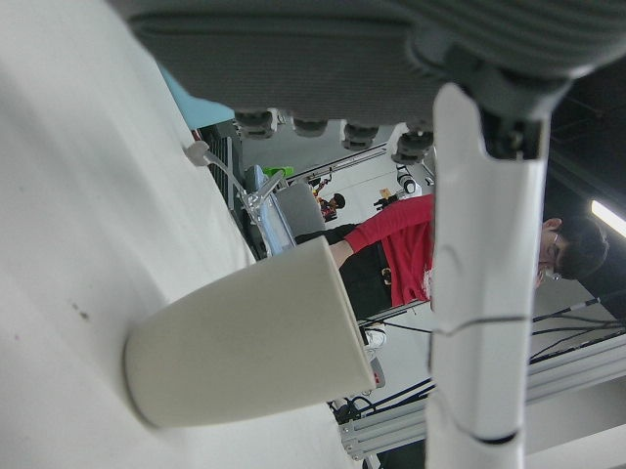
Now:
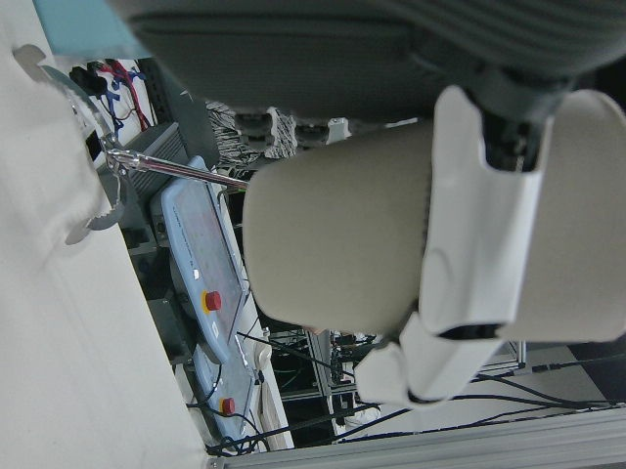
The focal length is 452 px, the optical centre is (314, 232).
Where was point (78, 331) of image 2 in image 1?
hidden
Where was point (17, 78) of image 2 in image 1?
[192, 172]
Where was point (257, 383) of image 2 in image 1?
hidden
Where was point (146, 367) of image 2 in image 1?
hidden
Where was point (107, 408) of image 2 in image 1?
[298, 416]
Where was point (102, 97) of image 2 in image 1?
hidden
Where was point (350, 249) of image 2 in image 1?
out of view
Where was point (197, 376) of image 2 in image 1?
hidden
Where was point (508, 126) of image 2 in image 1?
on the gripper
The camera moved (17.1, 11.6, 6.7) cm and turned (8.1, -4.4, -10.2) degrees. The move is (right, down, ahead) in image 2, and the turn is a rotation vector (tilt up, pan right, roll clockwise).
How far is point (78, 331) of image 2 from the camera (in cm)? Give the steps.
In image 1: hidden, so can't triangulate
Depth ~ 40.1 cm
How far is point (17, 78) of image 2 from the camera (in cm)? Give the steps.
In image 1: (192, 172)
Lens distortion: small
With the camera's turn undone = (192, 172) rotated by (-8.1, 4.4, 10.2) degrees = (236, 219)
Disparity in x = 236 - 17 = 219 px
Pixels from centre = 236 - 314 = -78 px
Depth = (focal length * move right - pixels from centre * move ahead) / disparity = (452 * 17.1 - (-78) * 6.7) / 219 = (7729.2 - (-522.6)) / 219 = 8251.8 / 219 = 37.7 cm
